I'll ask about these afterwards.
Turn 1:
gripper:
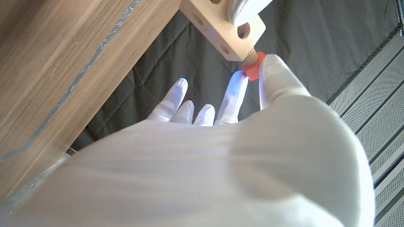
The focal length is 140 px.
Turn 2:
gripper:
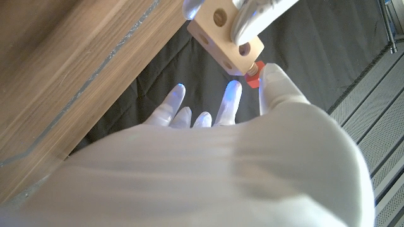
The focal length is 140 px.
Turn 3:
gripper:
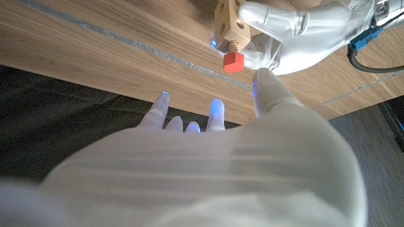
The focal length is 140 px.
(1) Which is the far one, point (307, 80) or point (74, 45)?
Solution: point (307, 80)
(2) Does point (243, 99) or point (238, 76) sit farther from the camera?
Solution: point (243, 99)
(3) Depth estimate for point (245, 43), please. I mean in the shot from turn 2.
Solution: 115 millimeters
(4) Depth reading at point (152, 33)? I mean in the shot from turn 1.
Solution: 458 millimeters
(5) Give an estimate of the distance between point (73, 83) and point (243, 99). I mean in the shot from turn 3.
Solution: 636 millimeters
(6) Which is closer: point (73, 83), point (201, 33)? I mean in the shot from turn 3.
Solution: point (201, 33)
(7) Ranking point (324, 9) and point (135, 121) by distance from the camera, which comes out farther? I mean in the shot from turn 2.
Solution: point (324, 9)
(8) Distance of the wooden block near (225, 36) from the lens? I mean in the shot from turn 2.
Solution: 108 millimeters
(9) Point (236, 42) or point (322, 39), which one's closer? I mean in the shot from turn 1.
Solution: point (236, 42)
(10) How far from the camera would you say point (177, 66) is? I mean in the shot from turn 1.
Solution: 557 millimeters
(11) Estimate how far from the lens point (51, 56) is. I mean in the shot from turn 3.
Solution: 380 millimeters
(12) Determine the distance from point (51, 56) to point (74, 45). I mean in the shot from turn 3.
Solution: 92 millimeters
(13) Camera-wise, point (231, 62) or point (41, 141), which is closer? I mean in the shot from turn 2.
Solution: point (231, 62)
